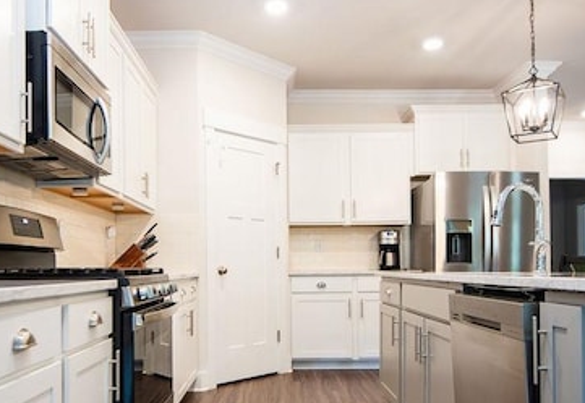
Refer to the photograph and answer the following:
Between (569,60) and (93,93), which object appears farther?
(569,60)

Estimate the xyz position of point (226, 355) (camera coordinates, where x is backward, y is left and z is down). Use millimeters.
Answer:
(-3713, 515, 1202)

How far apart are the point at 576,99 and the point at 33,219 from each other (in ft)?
17.8

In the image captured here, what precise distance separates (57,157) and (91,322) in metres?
0.81

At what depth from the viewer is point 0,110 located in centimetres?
158

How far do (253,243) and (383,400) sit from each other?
1.59m

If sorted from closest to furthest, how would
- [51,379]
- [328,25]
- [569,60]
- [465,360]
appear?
[51,379], [465,360], [328,25], [569,60]

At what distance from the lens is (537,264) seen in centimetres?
211

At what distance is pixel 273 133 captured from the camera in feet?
14.2

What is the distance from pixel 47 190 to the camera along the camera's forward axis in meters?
2.50

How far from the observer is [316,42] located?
406 cm

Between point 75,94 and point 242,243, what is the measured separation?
2119 mm

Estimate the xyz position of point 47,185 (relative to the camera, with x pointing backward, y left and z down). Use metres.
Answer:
(-2.39, 1.18, -0.07)

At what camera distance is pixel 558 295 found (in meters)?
1.31

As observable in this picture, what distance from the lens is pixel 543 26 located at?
3874 mm

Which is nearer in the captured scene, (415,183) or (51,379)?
(51,379)

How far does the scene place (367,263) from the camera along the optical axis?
4.94 m

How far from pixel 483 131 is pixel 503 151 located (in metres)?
0.26

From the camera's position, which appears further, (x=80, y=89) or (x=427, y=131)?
(x=427, y=131)

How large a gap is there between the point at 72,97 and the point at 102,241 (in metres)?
1.61

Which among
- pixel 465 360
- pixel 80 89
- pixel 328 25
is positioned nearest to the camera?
pixel 465 360

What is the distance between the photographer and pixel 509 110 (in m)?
3.15

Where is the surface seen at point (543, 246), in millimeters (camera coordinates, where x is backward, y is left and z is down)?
(-2101, -1077, 200)
